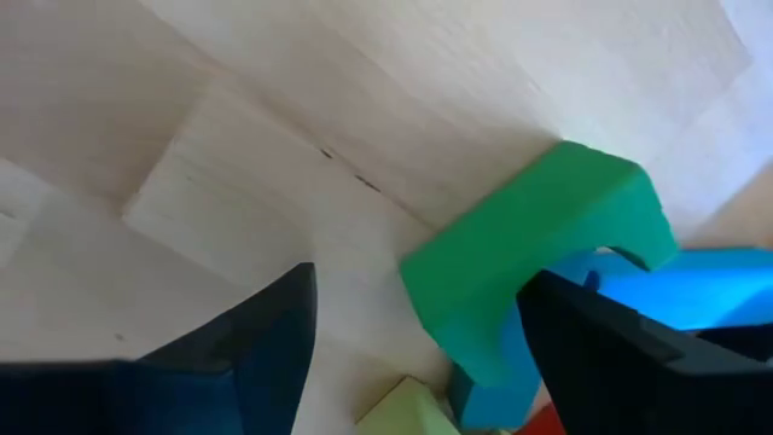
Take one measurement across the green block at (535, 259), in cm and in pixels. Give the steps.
Actual size ≈ 6.1 cm
Endpoints: (435, 339), (645, 173)
Size in the image = √((645 − 435)² + (339 − 173)²) = 268 px
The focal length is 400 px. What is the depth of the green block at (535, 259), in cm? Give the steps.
Distance = focal length × actual size ÷ size in the image = 400 × 6.1 ÷ 268 = 9.1 cm
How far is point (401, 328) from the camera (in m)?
0.128
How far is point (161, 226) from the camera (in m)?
0.103
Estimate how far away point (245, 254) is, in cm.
11.0
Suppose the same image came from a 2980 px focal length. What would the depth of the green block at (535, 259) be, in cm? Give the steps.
Distance = focal length × actual size ÷ size in the image = 2980 × 6.1 ÷ 268 = 67.8 cm
